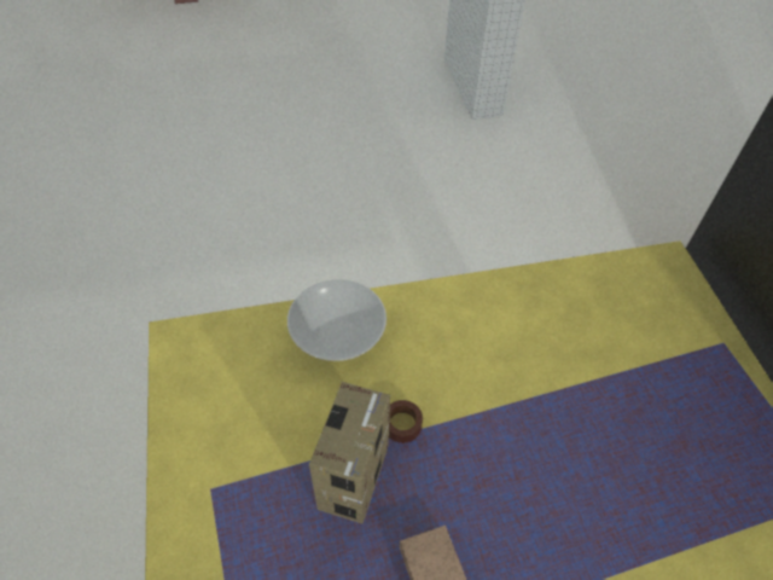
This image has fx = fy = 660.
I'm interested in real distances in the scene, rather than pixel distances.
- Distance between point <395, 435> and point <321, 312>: 21 centimetres
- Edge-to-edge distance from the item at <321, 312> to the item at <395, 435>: 7 centimetres
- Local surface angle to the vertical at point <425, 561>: 90 degrees
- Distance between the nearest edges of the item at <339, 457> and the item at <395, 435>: 1 centimetre
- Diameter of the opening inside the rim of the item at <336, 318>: 12 centimetres
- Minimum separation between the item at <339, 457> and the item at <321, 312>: 8 centimetres
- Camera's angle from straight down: 38 degrees
